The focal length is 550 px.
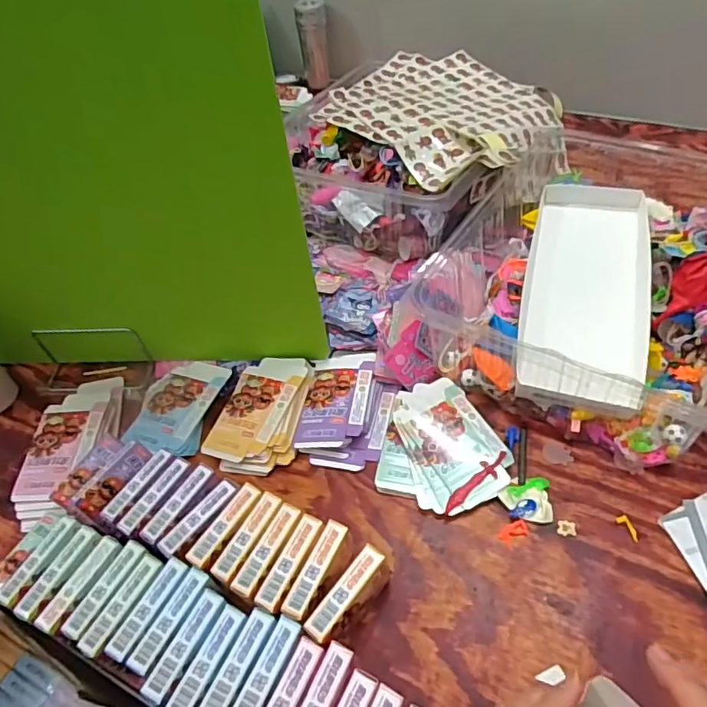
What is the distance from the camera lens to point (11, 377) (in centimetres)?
80.1

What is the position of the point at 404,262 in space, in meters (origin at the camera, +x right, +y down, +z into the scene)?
(0.077, -0.137, 0.826)

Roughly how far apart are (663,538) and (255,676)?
1.354 feet

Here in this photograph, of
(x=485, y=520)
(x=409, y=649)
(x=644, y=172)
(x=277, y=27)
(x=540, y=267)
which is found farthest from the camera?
(x=277, y=27)

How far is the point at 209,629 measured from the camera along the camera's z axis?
1.584 ft

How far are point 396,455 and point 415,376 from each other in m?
0.118

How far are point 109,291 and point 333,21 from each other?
853mm

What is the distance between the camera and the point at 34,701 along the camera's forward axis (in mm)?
661

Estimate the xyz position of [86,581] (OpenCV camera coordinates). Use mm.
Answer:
(-256, 219, 525)

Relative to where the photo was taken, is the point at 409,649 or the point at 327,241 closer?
the point at 409,649

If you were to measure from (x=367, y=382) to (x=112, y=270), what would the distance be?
0.537m

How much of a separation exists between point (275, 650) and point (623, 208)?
2.336 ft

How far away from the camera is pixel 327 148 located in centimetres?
92.3

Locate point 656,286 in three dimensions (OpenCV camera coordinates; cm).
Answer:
(39.6, -8.8, 71.8)

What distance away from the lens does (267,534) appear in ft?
1.750

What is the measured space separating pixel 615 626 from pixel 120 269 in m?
0.882

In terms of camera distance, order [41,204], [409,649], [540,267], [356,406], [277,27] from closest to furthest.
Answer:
1. [409,649]
2. [356,406]
3. [540,267]
4. [41,204]
5. [277,27]

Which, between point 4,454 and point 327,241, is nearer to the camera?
point 4,454

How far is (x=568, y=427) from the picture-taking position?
63.5cm

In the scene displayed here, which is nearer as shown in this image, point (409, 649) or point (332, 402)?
point (409, 649)

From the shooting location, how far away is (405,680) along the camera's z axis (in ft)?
1.625

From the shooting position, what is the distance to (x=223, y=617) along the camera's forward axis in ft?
1.600

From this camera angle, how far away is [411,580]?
0.552 metres
